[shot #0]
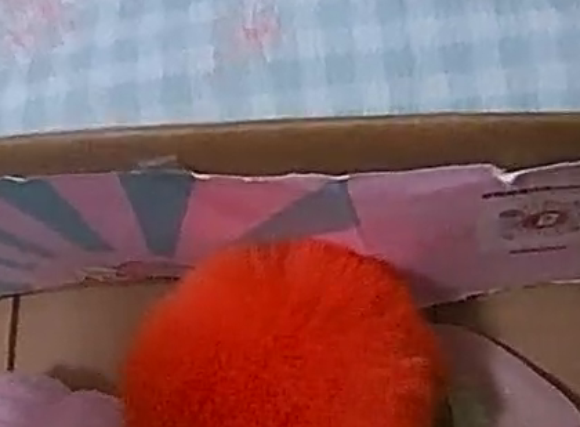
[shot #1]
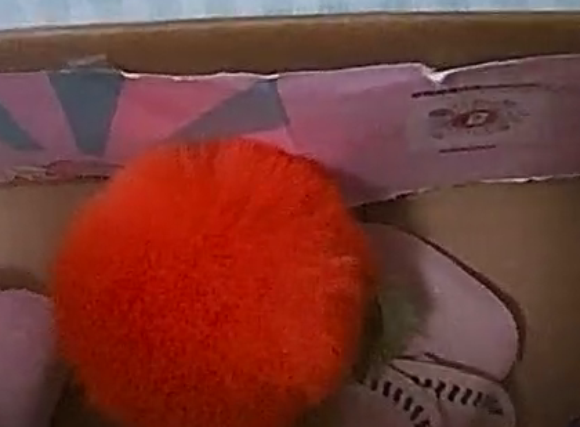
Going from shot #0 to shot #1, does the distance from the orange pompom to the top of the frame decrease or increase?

decrease

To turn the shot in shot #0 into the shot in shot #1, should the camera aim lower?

yes

